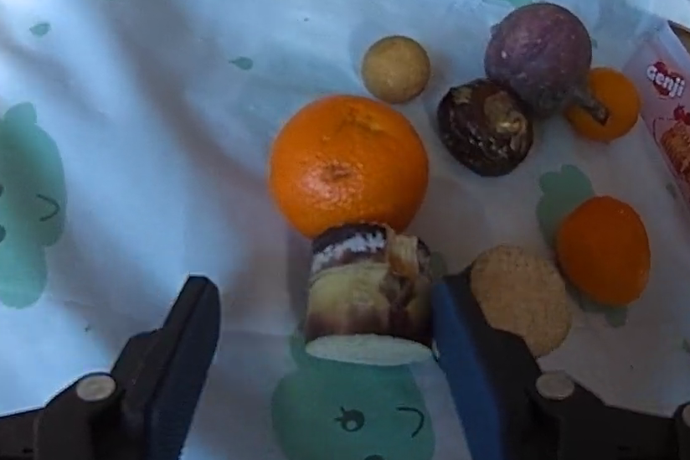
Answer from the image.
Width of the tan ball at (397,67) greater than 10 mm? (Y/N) Y
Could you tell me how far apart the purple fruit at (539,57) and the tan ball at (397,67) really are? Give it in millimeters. Approximately 59 mm
